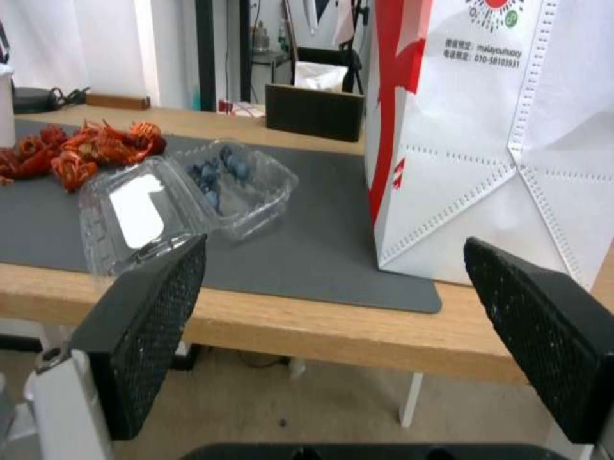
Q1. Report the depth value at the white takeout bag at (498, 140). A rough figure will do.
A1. 25 centimeters

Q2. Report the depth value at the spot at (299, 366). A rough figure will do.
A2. 121 centimeters

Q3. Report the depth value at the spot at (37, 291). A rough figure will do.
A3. 25 centimeters

